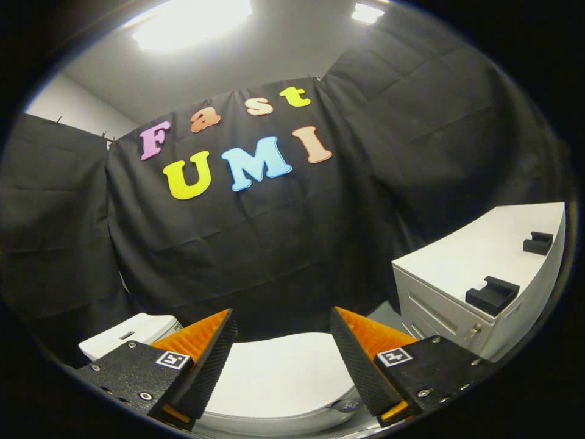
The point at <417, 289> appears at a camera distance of 12.8 in.
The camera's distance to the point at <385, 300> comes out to 44.3 in.
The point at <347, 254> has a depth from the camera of 43.1 in.
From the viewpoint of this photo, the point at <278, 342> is 16.8 in away.
